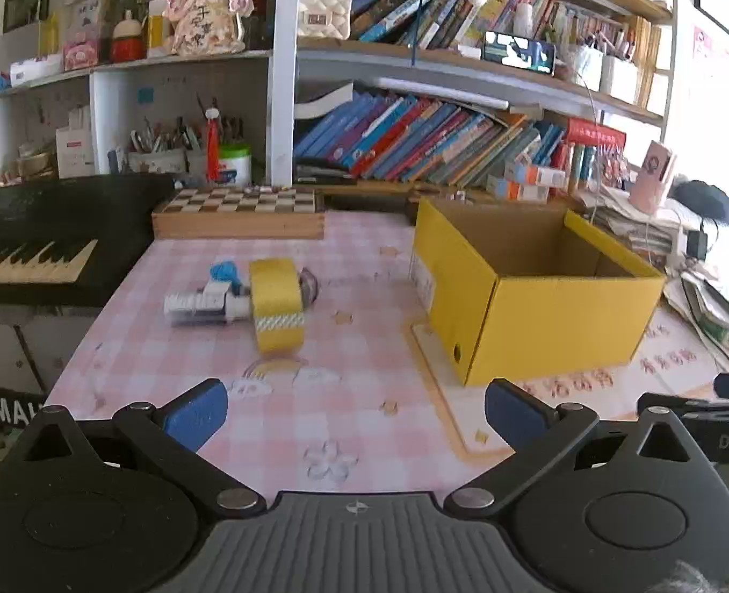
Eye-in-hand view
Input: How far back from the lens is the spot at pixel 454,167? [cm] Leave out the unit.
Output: 84.5
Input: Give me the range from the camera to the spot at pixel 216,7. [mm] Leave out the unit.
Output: 526
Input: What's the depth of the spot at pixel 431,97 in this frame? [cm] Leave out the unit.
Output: 75.9
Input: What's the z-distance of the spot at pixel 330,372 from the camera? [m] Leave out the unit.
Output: 0.374
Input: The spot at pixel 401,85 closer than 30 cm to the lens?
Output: no
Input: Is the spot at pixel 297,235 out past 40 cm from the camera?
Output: yes
